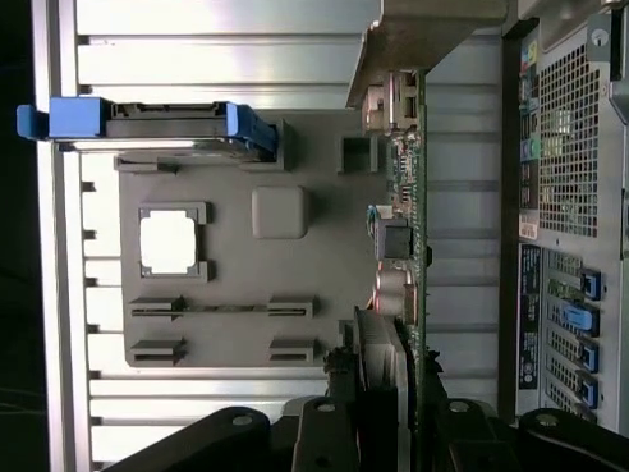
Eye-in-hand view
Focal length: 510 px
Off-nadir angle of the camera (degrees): 7 deg
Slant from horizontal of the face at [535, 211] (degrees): 88 deg
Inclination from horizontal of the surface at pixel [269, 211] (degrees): 1 deg
